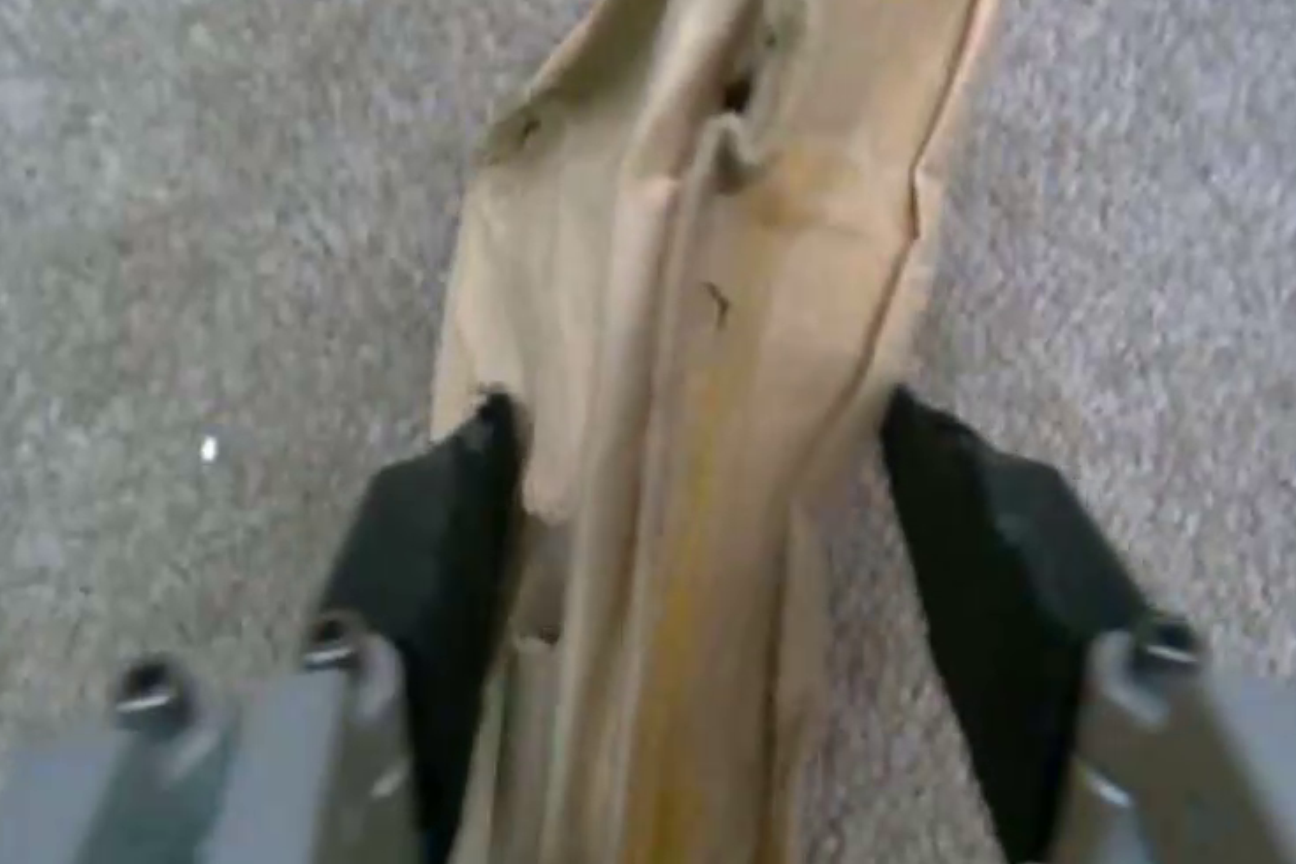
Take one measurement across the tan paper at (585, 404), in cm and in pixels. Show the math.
Real span ≈ 6.5 cm
Endpoints: (438, 372), (848, 462)
Span in pixels = √((848 − 438)² + (462 − 372)²) = 420 px
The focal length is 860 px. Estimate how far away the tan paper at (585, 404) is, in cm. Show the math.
Distance = focal length × real span ÷ span in pixels = 860 × 6.5 ÷ 420 = 13.3 cm
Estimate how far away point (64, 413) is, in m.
0.131
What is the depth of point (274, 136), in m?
0.140
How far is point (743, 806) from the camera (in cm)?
12.1
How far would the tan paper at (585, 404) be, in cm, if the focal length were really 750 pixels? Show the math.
Distance = focal length × real span ÷ span in pixels = 750 × 6.5 ÷ 420 = 11.6 cm
